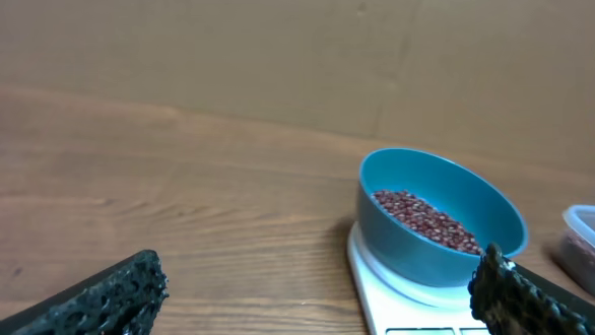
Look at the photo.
Operator: on the wrist cam picture how far up or down is the scale at <409, 309> from where the fingers aim
Report lengths in centimeters.
Robot: down by 18.4
Operator: Should the end effector go left or right so it's aligned with the scale at <409, 309>?
Robot: right
Operator: How far away along the pointing direction is the scale at <409, 309> from the gripper fingertips, in centimeters?
Robot: 13.3
